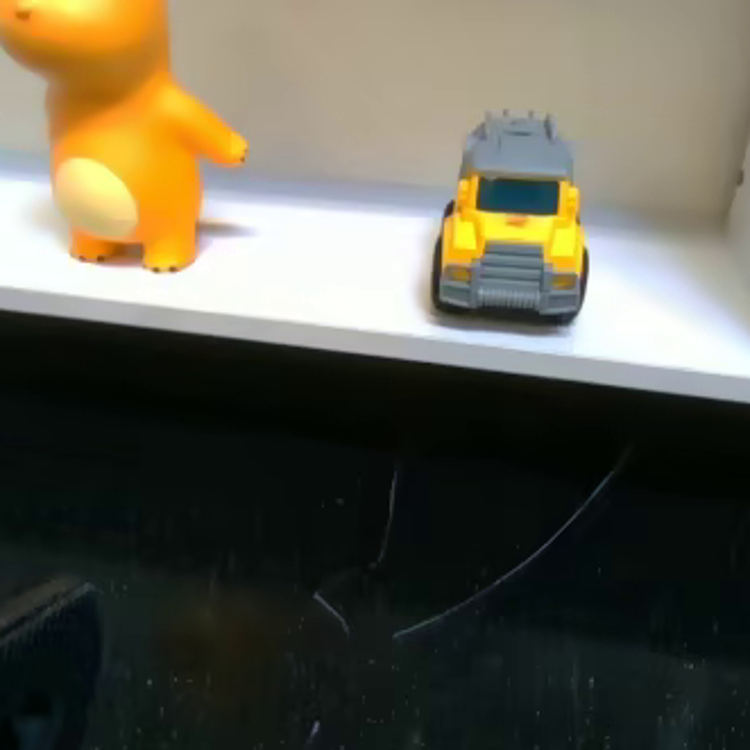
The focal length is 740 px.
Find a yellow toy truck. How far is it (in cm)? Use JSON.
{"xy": [508, 268], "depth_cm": 28.5}
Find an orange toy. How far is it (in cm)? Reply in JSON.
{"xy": [137, 132], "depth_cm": 31.1}
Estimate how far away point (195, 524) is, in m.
0.33
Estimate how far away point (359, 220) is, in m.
0.41
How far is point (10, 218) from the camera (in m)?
0.40
